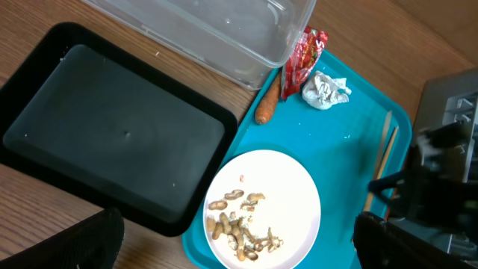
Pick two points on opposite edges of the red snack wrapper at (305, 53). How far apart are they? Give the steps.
Real size ≈ 13.0 cm
Edges: (281, 96), (319, 30)
Size in the image = √((319 - 281)² + (96 - 30)²) = 76 px
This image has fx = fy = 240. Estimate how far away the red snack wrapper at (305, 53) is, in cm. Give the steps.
Distance = focal length × real size / size in the image = 240 × 13.0 / 76 = 41.1 cm
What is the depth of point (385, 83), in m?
0.491
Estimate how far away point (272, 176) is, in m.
0.384
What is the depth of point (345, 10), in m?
0.489
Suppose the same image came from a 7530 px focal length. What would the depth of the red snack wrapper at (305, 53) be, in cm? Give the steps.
Distance = focal length × real size / size in the image = 7530 × 13.0 / 76 = 1288.0 cm
